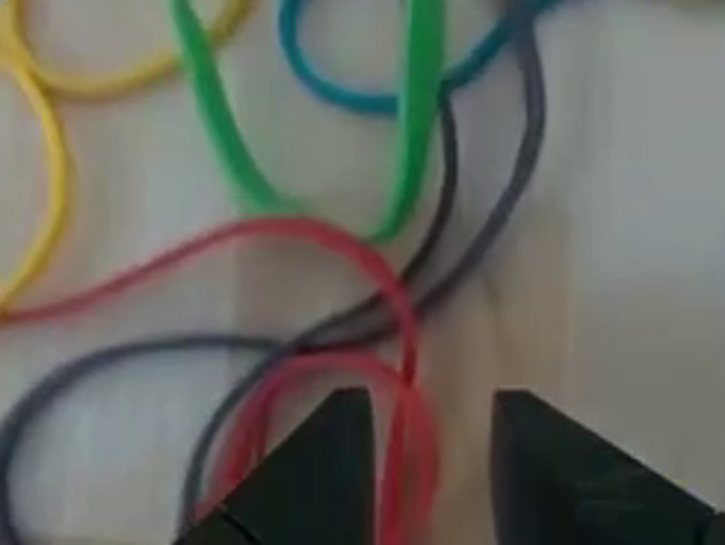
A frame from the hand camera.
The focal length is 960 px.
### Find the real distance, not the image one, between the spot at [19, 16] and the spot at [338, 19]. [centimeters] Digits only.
4.7

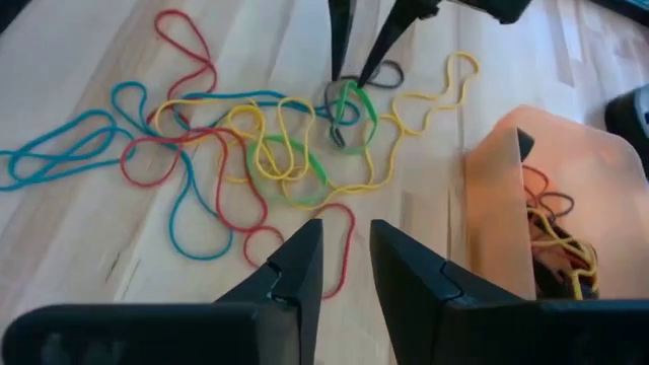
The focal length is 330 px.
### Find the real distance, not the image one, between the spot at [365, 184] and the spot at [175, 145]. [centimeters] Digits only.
14.6

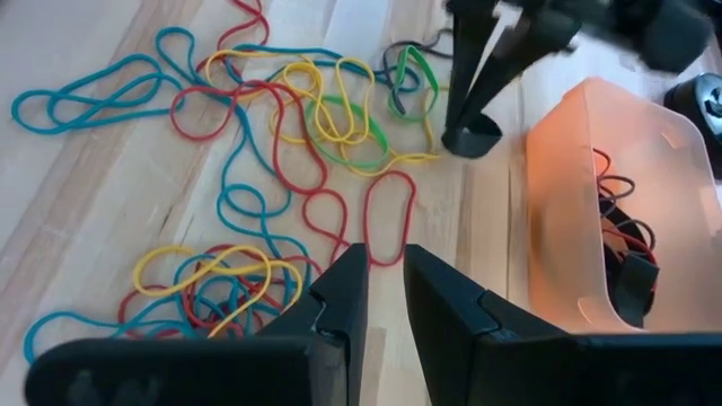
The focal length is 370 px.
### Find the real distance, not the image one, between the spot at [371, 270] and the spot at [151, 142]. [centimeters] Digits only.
15.3

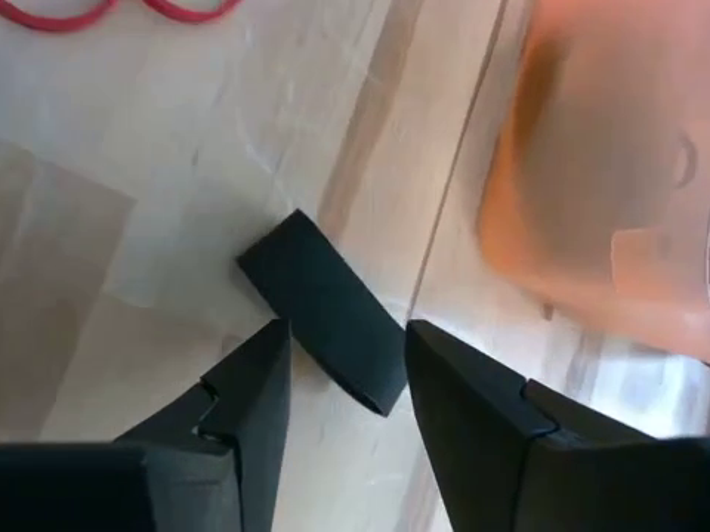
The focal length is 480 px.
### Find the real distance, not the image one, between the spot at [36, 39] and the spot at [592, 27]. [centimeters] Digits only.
16.1

